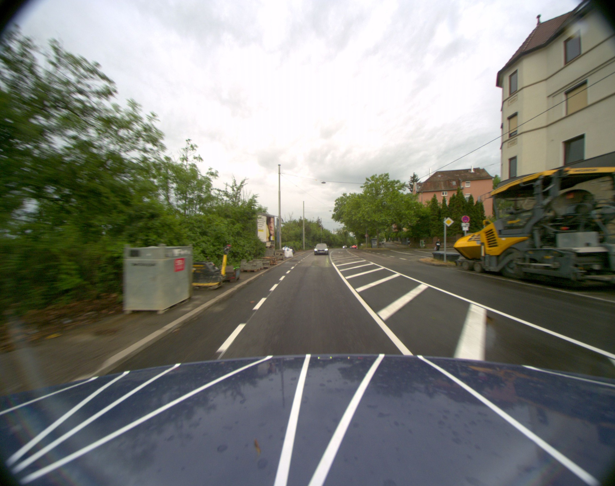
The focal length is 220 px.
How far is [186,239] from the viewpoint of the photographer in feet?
31.7

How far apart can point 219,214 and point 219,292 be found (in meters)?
9.72

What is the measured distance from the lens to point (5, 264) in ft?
11.5

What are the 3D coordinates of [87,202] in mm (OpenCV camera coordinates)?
(-6090, -1133, 6073)

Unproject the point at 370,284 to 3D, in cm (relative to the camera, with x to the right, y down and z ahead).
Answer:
(236, 155, 810)

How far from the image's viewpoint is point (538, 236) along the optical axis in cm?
747

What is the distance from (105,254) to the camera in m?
5.32

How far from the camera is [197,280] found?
22.4 ft

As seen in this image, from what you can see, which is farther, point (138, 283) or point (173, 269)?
point (173, 269)

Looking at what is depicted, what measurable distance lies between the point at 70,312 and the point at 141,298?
134cm

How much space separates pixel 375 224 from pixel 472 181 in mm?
28121

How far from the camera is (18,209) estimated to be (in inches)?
166

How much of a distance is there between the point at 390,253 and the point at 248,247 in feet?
61.9

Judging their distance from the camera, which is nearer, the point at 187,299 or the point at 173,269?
the point at 173,269

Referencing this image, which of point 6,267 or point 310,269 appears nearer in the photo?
point 6,267

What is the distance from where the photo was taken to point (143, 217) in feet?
19.7

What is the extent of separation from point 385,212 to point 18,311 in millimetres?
36221

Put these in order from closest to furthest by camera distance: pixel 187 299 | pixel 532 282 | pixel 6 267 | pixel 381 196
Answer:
pixel 6 267 → pixel 187 299 → pixel 532 282 → pixel 381 196

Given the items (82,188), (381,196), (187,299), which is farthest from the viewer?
(381,196)

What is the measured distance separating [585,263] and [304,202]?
40.1 metres

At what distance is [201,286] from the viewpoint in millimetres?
6860

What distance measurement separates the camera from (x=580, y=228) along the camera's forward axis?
298 inches

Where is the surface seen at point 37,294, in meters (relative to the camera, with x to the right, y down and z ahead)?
(-5.79, 1.10, 4.69)
